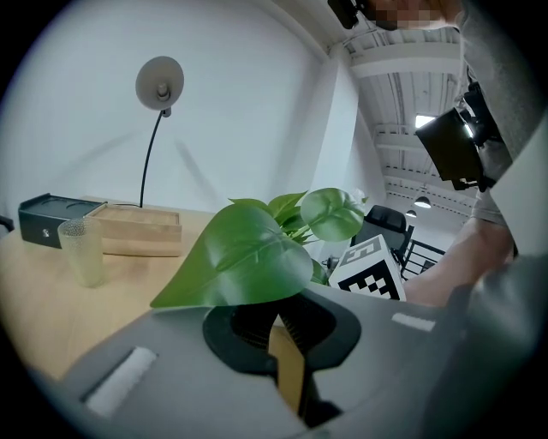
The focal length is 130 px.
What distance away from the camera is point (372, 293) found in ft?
0.329

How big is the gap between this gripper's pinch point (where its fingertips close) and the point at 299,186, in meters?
0.933

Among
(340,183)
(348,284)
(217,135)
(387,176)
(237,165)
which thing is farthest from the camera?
(387,176)

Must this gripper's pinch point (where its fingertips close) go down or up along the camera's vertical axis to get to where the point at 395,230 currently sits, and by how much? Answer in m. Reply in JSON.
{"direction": "down", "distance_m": 0.050}

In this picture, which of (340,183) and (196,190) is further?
(340,183)

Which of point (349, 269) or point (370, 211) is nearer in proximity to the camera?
point (349, 269)

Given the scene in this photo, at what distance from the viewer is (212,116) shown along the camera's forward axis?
0.572 m

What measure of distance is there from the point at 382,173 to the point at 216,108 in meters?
4.754

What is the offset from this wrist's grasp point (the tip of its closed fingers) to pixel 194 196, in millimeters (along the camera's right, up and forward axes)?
(-462, 170, 548)

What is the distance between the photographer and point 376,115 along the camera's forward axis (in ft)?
5.418

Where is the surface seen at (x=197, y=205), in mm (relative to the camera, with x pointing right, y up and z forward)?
(-448, 70, 678)

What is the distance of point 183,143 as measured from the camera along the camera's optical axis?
53.6cm

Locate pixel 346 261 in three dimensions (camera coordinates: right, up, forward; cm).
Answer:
(8.4, -5.2, 13.8)

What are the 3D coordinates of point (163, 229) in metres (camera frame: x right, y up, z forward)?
(-0.238, -0.025, 0.224)

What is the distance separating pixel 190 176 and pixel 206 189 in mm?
120

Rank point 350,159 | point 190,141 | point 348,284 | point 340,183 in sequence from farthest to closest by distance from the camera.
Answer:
point 350,159 → point 340,183 → point 190,141 → point 348,284

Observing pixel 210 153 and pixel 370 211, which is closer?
pixel 210 153

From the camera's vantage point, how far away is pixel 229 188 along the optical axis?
77.5 cm

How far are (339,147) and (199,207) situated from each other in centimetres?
120.1

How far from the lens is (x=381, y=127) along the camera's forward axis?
1.871 m

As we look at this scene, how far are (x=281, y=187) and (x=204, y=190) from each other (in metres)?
0.588

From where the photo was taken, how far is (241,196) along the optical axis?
84.5 centimetres

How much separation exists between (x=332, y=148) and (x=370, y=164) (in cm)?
222.8

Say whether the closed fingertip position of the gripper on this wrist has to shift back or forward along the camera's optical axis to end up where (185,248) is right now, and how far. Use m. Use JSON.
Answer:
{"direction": "forward", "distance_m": 0.188}

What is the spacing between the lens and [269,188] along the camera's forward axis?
0.970 m

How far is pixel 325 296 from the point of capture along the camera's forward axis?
72 mm

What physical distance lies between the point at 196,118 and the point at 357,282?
0.882 meters
